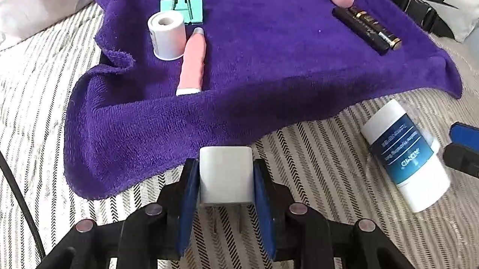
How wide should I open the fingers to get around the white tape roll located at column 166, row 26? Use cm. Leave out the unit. 2.7
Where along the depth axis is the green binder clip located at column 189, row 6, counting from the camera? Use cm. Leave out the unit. 20.1
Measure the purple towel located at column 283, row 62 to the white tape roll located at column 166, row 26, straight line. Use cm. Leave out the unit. 9.6
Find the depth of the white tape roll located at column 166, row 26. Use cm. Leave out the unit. 15.9
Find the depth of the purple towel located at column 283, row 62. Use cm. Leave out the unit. 18.2
